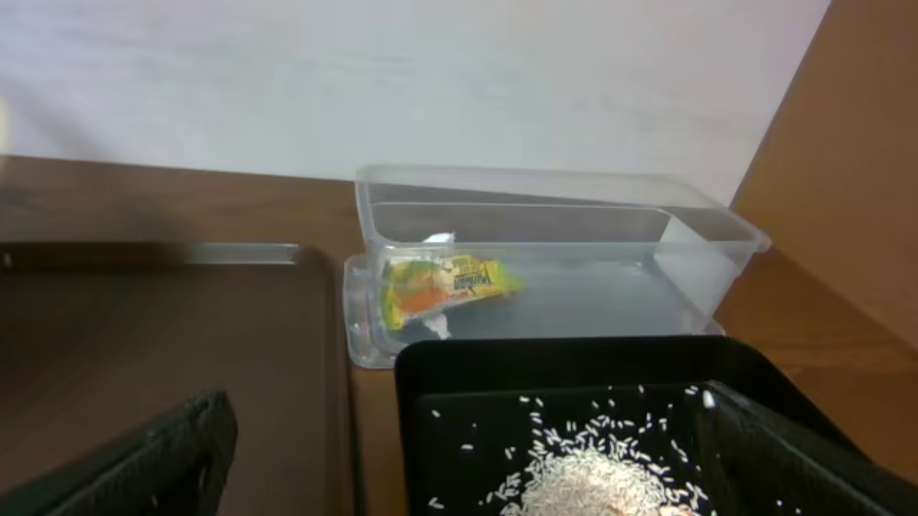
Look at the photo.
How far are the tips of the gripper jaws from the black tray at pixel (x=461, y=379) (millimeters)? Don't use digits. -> Two hundred twenty-four millimetres.
